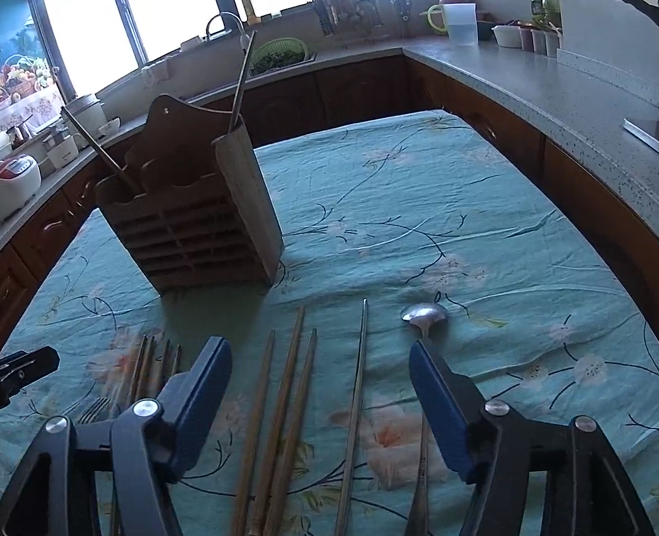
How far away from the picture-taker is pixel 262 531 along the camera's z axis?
0.480 feet

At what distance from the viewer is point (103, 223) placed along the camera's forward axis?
21.74 inches

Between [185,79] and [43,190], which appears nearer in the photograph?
[43,190]

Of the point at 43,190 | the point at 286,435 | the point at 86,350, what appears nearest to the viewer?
the point at 286,435

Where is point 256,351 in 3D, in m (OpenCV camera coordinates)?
(-0.057, 0.066, 0.251)

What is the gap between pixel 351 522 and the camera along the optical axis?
144 mm

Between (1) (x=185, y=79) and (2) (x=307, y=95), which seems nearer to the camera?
(2) (x=307, y=95)

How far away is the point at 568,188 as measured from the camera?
34.9 centimetres

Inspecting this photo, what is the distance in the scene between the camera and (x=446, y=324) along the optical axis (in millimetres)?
227

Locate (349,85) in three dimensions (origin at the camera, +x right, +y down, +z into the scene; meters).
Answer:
(0.085, -0.733, 1.195)

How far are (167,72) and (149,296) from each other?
183.0 centimetres

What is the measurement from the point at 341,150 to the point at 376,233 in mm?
226

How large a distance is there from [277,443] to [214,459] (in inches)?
1.89

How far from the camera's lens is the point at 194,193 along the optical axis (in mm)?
242

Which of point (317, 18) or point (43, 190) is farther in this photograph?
point (317, 18)

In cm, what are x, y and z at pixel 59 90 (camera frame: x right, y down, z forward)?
(-188.6, -122.5, 148.9)

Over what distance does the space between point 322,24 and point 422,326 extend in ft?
5.553

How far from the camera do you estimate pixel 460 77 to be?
61.1 centimetres

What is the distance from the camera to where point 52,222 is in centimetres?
96.6

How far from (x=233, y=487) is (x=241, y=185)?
0.224 meters

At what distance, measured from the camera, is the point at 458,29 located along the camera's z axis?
0.902 metres

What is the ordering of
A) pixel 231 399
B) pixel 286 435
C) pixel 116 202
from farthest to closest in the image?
1. pixel 116 202
2. pixel 231 399
3. pixel 286 435

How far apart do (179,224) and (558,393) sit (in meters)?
0.315
